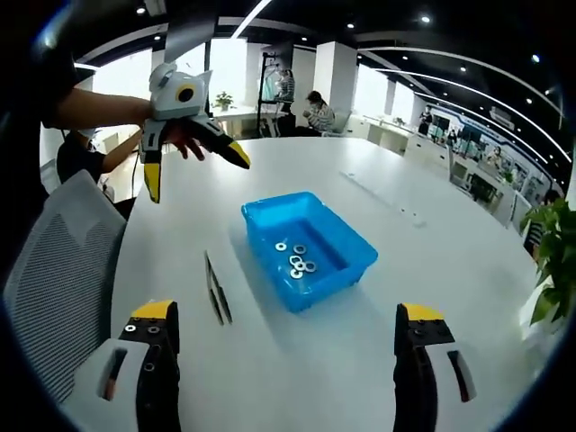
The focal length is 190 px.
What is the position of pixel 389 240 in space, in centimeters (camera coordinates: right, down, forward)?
(18.2, 3.7, 31.2)

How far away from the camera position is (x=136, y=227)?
28.1 centimetres

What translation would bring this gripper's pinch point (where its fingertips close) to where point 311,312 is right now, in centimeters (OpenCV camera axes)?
(2.2, 4.5, 7.4)

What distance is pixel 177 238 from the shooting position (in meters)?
0.274

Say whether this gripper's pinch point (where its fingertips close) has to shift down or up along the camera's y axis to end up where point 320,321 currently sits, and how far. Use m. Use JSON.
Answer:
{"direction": "down", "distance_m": 0.053}

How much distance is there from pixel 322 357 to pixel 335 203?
0.307m

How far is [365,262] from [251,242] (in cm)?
16.2

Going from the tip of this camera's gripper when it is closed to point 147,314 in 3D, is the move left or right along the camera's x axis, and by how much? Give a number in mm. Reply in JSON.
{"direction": "left", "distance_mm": 83}

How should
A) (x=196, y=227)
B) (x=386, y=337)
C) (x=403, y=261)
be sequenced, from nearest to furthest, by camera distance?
(x=386, y=337) → (x=403, y=261) → (x=196, y=227)

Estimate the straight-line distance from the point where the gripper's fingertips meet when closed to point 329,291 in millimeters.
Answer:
87

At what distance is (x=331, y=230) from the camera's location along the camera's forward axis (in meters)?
0.280

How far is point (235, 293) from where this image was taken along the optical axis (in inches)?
8.34

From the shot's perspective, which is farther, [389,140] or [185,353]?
[389,140]

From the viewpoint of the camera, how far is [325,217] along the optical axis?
0.949 feet

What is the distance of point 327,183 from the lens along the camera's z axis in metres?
0.481

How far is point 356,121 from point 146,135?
3.569 metres

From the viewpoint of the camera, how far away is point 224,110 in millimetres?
2535

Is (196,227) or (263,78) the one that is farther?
(263,78)

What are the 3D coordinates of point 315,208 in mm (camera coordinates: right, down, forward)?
(43, -20, 308)

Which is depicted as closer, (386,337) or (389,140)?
(386,337)

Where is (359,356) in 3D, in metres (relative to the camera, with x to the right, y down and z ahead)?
(0.075, 0.145, 0.154)

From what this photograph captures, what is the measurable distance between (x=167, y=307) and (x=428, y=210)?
1.889ft

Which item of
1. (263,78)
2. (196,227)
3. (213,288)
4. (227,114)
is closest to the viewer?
(213,288)

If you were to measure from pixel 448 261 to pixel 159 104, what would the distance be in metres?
0.545

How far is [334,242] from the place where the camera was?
278mm

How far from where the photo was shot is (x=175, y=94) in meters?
0.172

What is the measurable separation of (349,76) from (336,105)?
2.919 feet
